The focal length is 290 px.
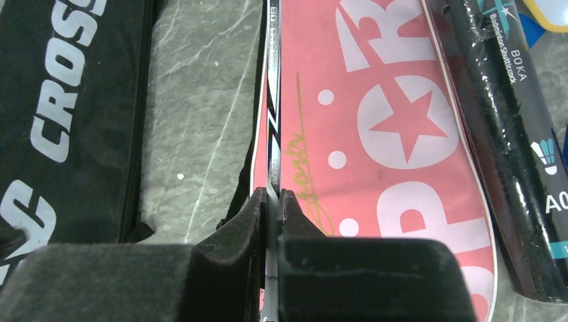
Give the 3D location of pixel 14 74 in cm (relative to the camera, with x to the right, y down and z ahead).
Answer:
(-31.5, -9.8, 32.9)

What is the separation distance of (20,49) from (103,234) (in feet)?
0.775

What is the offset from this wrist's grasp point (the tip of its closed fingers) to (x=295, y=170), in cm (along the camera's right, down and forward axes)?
(1.2, -0.8, 13.6)

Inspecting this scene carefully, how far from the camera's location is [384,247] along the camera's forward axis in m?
0.033

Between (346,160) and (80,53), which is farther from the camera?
(80,53)

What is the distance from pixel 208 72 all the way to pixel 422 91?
22.7 centimetres

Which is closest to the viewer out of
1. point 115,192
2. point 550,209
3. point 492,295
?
point 550,209

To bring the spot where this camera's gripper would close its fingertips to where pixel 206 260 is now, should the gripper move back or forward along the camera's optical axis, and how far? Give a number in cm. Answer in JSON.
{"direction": "back", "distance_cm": 11.0}

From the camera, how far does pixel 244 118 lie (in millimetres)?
319

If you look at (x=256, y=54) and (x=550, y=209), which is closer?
(x=550, y=209)

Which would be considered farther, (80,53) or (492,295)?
(80,53)

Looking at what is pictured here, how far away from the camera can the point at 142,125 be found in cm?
32.0

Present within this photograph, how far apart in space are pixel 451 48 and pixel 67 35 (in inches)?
16.49

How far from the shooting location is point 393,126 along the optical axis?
282mm

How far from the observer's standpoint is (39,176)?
0.317 meters

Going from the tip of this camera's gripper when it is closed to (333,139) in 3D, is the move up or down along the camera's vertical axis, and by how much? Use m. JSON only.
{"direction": "up", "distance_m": 0.038}

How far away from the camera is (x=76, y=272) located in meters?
0.031

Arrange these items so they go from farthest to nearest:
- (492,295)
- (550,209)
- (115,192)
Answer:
(115,192) > (492,295) > (550,209)

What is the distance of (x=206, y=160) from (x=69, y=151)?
15.3 cm

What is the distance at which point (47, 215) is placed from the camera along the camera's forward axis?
1.025ft

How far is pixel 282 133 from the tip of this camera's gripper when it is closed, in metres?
0.147

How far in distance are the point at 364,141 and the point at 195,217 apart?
0.635ft

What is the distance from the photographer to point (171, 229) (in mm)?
311

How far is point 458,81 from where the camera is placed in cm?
28.5

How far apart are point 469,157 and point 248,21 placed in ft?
0.900

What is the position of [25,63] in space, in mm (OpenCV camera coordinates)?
(-302, -110, 330)

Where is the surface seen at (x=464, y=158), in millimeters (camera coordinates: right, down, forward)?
(171, -1, 282)
